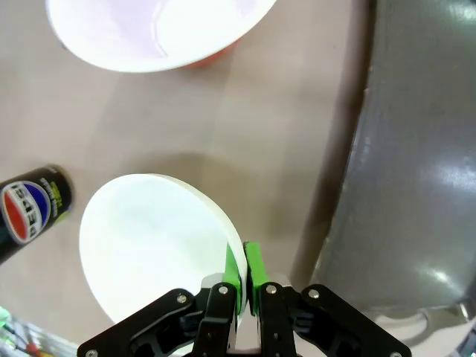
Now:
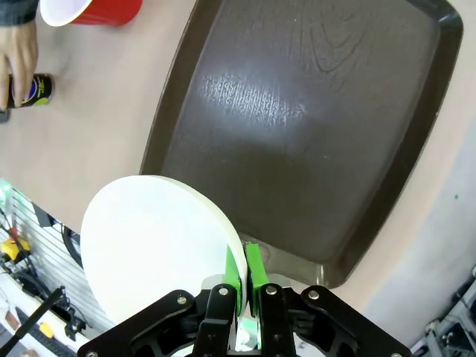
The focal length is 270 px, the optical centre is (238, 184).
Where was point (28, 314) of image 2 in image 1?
out of view
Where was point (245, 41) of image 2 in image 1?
[417, 94]
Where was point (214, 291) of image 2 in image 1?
on the gripper
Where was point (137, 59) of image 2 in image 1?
[256, 127]
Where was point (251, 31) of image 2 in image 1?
[420, 80]
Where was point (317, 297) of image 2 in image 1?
on the gripper
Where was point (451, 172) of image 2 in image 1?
hidden
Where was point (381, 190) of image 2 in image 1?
out of view
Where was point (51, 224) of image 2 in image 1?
hidden
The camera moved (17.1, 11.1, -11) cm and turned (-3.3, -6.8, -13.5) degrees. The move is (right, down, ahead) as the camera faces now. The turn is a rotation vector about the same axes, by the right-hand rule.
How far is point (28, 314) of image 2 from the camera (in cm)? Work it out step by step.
Same point in image 1: out of view, so can't triangulate
Estimated depth ≈ 70.7 cm
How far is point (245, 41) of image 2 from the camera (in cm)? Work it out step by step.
Same point in image 1: (417, 94)
Lens distortion: too large to triangulate
Estimated depth ≈ 26.5 cm
